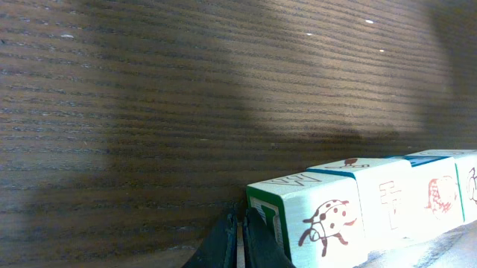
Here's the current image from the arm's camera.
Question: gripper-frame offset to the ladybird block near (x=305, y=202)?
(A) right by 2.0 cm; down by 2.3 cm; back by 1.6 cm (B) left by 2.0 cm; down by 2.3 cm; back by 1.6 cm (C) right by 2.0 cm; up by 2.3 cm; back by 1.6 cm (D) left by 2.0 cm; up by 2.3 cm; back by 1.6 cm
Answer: C

